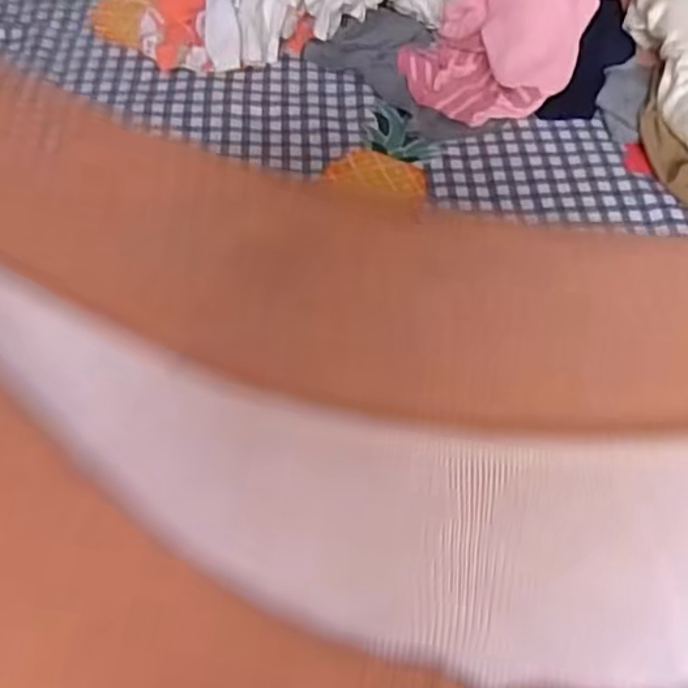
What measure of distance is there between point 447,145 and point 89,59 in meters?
0.47

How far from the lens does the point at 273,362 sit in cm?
13.8

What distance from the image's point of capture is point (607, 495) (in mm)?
143

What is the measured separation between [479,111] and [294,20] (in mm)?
259

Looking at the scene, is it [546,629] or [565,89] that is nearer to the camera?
[546,629]

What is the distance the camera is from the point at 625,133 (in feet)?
2.81

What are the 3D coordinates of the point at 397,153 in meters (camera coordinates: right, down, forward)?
(0.062, -0.217, 0.848)

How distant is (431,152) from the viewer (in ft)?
2.78

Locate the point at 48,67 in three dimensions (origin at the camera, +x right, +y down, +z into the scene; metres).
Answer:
(-0.364, -0.343, 0.954)

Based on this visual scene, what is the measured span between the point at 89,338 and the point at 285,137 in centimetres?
76.8

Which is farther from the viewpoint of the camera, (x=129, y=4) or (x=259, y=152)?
(x=129, y=4)

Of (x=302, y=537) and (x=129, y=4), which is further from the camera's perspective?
(x=129, y=4)

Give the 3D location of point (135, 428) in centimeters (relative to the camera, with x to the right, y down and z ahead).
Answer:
(-3.9, 1.6, 14.3)

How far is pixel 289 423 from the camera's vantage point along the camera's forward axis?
14.3cm

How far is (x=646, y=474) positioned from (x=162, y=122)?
829 millimetres

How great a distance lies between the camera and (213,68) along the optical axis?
932 millimetres

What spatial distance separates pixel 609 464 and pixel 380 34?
2.894 ft

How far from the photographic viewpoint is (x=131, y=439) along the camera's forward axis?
144 millimetres

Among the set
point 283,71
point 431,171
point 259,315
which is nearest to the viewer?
point 259,315

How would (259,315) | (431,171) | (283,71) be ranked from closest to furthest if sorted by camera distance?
(259,315) < (431,171) < (283,71)

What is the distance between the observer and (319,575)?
156 millimetres

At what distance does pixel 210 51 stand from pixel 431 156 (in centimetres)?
31.1

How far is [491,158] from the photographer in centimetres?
84.9
